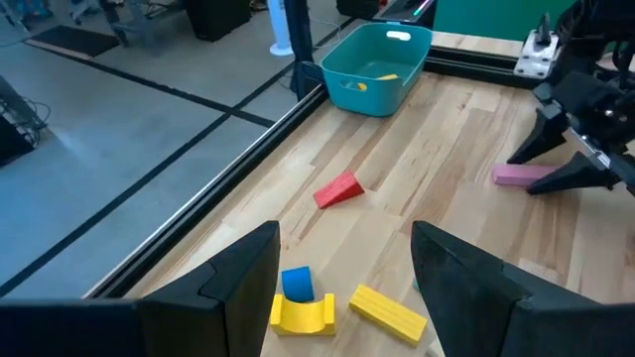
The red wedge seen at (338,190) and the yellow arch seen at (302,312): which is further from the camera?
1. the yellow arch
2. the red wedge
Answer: 2
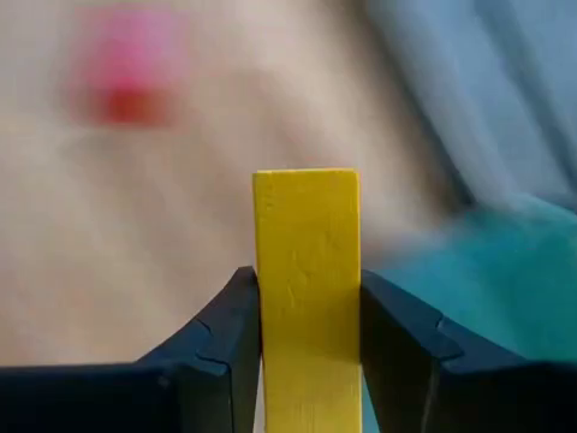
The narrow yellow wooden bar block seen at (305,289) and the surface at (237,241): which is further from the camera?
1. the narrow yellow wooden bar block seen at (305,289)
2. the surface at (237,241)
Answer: 2
